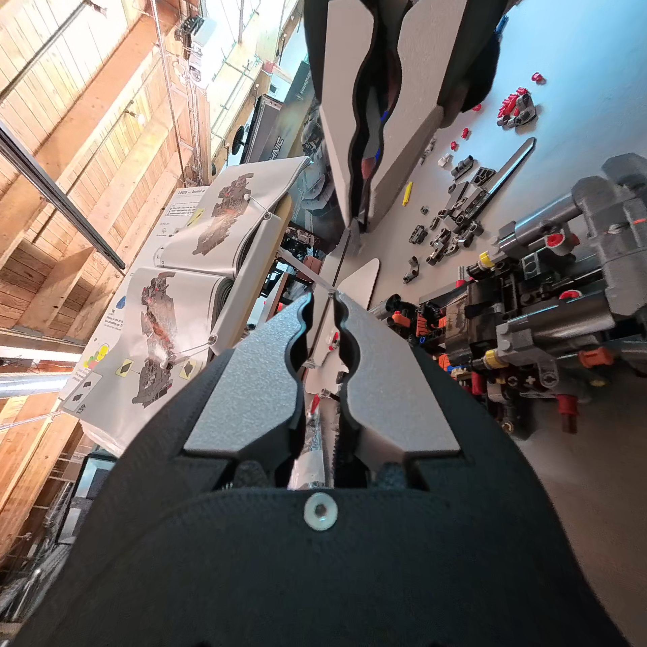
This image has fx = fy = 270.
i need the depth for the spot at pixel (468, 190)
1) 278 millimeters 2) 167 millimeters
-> 1
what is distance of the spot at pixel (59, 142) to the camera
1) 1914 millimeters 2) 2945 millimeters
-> 2
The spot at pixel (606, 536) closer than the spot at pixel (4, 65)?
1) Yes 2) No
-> 1
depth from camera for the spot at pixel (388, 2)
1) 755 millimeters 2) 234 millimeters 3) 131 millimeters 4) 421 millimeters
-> 3
